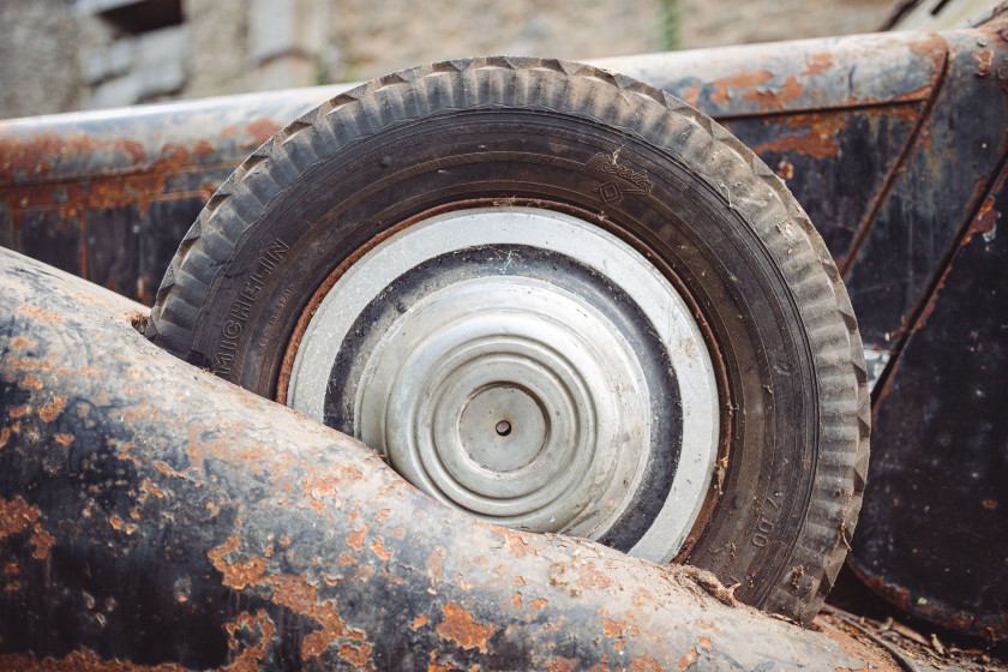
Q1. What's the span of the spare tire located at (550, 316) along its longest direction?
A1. Around 27.3 inches

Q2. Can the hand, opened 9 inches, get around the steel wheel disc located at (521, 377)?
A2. No

